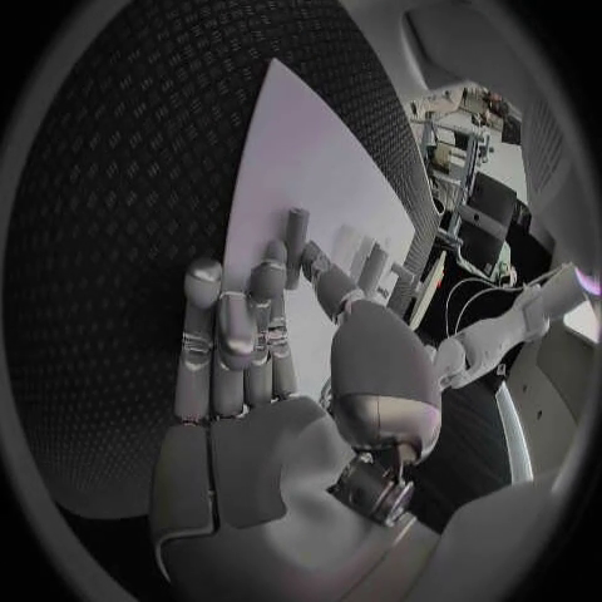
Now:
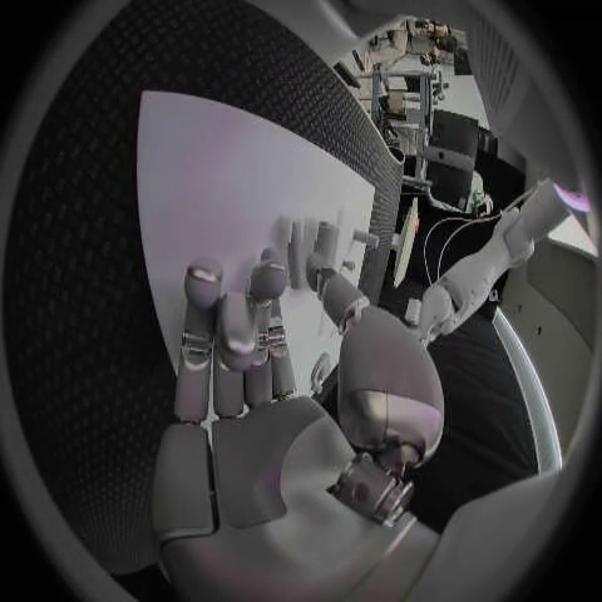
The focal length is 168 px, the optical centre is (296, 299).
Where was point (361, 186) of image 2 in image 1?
[405, 222]
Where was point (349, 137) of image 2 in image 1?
[404, 172]
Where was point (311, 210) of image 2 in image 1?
[367, 229]
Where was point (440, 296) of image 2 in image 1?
[455, 350]
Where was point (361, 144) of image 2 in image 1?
[411, 183]
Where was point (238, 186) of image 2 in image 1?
[316, 177]
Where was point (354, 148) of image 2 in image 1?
[405, 184]
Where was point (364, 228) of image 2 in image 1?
[400, 263]
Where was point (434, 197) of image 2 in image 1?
[462, 256]
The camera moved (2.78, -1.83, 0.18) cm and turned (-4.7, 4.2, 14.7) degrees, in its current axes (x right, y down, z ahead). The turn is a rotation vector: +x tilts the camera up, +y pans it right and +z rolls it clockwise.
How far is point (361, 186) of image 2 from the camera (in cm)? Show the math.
Same point in image 1: (405, 222)
Lens distortion: too large to triangulate
Depth ~ 25.3 cm
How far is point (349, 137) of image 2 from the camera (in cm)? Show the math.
Same point in image 1: (404, 172)
Lens distortion: too large to triangulate
Depth ~ 19.3 cm
